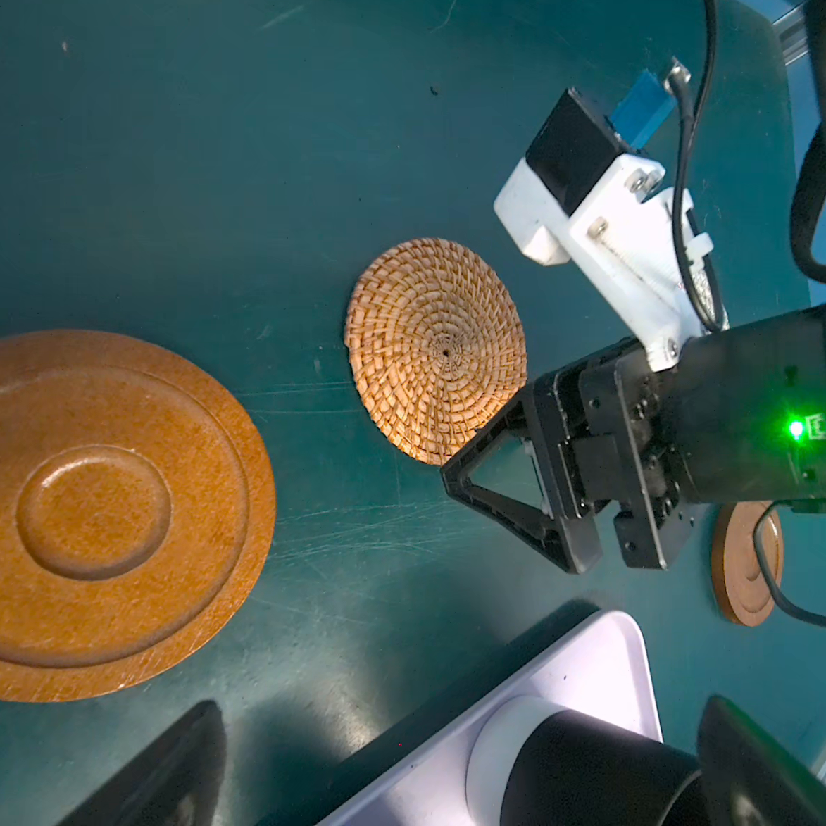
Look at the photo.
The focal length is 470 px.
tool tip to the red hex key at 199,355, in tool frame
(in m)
I can't spot any red hex key.
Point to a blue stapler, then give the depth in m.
I can't find the blue stapler in this picture.
